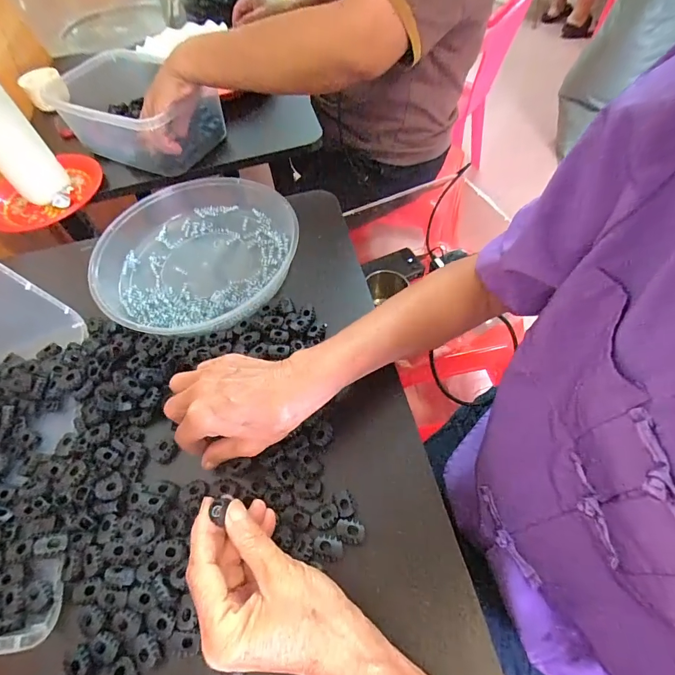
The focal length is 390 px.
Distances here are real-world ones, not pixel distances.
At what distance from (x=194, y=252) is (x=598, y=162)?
413 millimetres

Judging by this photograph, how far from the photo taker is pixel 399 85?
67.9 cm

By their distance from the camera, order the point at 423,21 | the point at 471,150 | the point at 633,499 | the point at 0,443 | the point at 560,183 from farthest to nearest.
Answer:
the point at 471,150, the point at 423,21, the point at 0,443, the point at 560,183, the point at 633,499

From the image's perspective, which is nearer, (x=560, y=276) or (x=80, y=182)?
(x=560, y=276)

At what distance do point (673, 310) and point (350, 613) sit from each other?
0.795 ft

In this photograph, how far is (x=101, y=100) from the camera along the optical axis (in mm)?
708

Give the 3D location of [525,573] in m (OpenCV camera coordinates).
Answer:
(0.170, 0.214, 0.351)

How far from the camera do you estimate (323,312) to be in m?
0.45

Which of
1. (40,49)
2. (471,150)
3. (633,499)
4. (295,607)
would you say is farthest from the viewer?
(471,150)

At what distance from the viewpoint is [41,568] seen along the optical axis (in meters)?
0.29

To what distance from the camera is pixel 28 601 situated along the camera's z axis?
0.28m

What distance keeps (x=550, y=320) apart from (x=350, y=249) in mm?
223

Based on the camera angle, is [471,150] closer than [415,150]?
No

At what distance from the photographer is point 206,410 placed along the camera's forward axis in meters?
0.28

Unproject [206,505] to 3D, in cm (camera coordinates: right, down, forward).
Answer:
(-8.5, 10.8, 24.9)

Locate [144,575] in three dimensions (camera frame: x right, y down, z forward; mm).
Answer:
(-144, 177, 287)

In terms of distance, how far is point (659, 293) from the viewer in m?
0.22

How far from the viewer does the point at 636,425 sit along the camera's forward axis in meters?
0.23

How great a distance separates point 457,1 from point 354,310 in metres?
0.45

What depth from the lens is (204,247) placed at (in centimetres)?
48.4

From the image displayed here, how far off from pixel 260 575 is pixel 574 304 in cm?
26.9

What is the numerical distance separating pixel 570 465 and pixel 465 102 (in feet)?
4.45

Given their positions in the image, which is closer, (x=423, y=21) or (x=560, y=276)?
(x=560, y=276)
